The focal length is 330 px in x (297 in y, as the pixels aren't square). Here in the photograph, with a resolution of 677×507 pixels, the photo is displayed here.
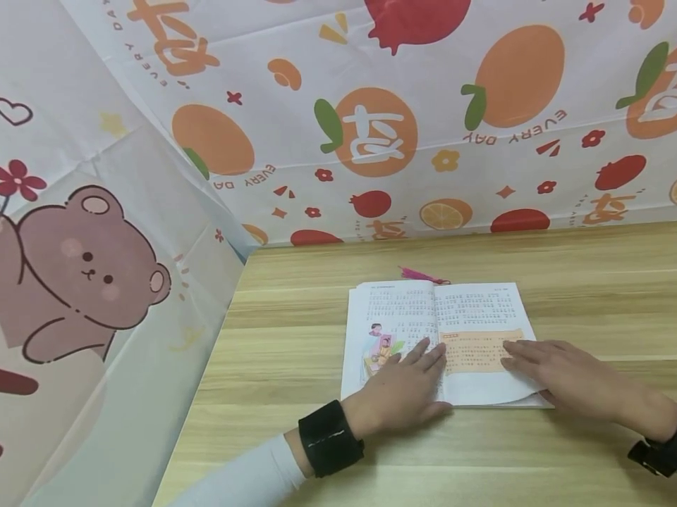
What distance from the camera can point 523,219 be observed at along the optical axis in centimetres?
62.1

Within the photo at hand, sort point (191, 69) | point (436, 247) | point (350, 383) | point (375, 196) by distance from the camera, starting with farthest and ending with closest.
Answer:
1. point (436, 247)
2. point (375, 196)
3. point (350, 383)
4. point (191, 69)

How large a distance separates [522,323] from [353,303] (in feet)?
0.901

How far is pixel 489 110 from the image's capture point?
0.440 metres

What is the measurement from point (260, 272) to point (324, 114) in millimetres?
367

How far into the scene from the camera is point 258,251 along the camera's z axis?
0.742m

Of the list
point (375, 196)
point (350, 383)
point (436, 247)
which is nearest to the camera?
point (350, 383)

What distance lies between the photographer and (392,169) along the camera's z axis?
1.748 feet

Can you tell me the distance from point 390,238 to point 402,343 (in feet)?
0.907

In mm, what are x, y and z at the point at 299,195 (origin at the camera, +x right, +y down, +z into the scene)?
(-68, -114, 600)

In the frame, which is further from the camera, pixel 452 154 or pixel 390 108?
pixel 452 154

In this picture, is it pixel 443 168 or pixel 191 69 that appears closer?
pixel 191 69

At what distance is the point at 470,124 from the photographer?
0.458 m

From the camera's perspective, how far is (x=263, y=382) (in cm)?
52.6

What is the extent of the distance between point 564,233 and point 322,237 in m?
0.490

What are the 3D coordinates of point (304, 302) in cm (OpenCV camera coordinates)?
(-6.1, 9.8, 61.0)

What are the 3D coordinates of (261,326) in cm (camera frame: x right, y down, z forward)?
(-13.4, 14.1, 59.9)

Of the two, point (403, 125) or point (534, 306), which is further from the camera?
point (534, 306)

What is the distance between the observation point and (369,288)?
59.4cm

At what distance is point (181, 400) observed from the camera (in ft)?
1.659

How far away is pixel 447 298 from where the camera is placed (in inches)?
21.79

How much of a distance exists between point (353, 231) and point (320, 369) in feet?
0.996

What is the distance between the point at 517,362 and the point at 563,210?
358 millimetres
